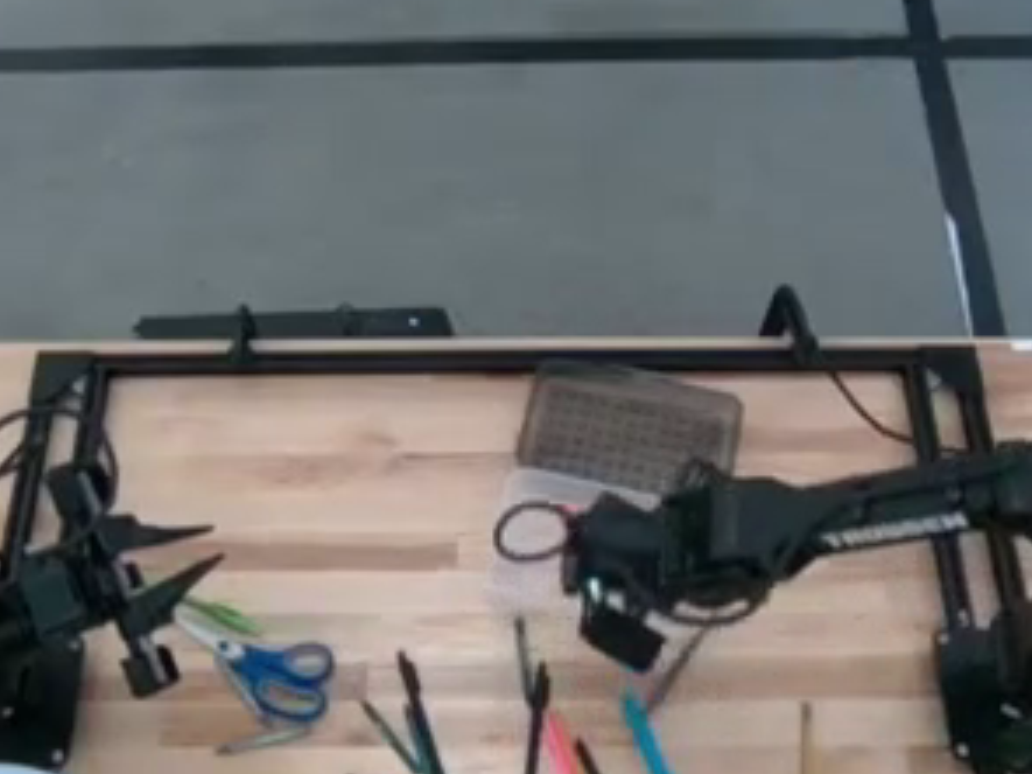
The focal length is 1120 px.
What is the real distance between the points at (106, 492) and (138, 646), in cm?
12.6
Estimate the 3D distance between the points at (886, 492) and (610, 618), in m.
0.284
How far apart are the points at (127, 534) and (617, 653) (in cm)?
40.3
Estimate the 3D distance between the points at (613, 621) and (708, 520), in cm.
18.4
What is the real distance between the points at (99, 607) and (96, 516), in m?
0.071
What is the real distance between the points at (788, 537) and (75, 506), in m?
0.511
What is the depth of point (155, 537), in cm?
83.5
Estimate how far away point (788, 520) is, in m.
0.749
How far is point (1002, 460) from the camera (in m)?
0.681
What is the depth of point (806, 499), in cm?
75.1
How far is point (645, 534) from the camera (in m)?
0.817
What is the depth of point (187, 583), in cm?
83.6
